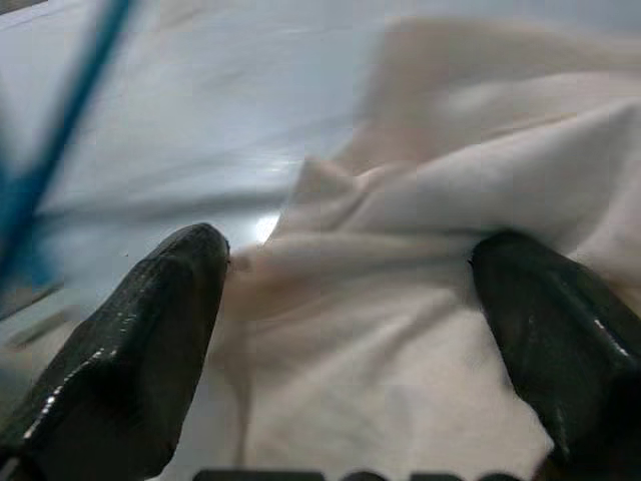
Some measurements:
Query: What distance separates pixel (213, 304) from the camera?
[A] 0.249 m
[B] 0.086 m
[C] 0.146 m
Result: B
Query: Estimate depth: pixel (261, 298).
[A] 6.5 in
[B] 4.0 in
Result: B
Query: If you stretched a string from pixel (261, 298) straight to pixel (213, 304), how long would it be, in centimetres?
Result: 1.7 cm
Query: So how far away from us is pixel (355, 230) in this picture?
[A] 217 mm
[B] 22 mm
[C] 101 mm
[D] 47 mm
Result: C
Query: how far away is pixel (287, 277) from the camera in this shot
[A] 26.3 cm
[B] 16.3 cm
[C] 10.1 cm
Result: C
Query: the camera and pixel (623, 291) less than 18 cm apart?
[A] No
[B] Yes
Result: B
